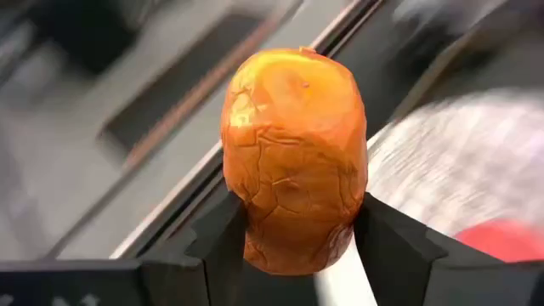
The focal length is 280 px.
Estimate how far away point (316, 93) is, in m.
0.085
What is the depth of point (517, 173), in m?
0.293
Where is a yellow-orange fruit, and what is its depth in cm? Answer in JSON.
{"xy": [293, 121], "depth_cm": 8.1}
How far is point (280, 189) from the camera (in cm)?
8.6
